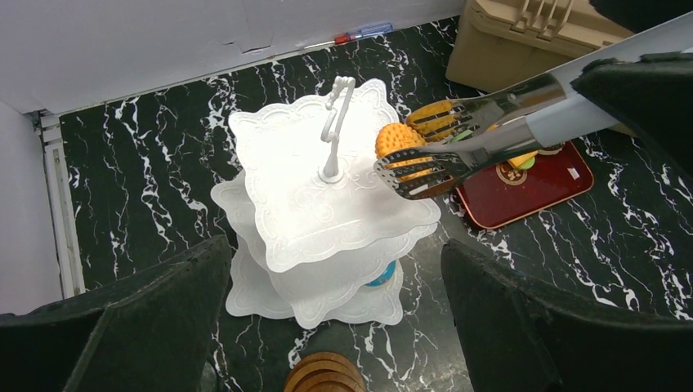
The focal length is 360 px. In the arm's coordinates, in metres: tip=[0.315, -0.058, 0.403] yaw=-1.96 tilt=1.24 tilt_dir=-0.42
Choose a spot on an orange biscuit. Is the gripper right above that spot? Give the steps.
Orange biscuit: pixel (398, 138)
Spot straight below the gripper: (316, 297)
Error right in the image ≈ 0.051 m
Error up in the image ≈ 0.094 m
Image right, in the arm's axes = (cos(yaw), sin(yaw)) = (cos(-1.96), sin(-1.96)) = (-0.379, -0.925)
Image up, in the arm's axes = (-sin(yaw), cos(yaw)) = (0.925, -0.379)
Move = error right * image right + error up * image up = 0.051 * (-0.379, -0.925) + 0.094 * (0.925, -0.379) = (0.068, -0.083) m
Goal = tip + move = (0.315, -0.058) + (0.068, -0.083) = (0.383, -0.141) m
Length of the move = sqrt(0.068^2 + (-0.083)^2) = 0.107 m
Lined up (within 0.02 m)? 0.107 >= 0.02, so no
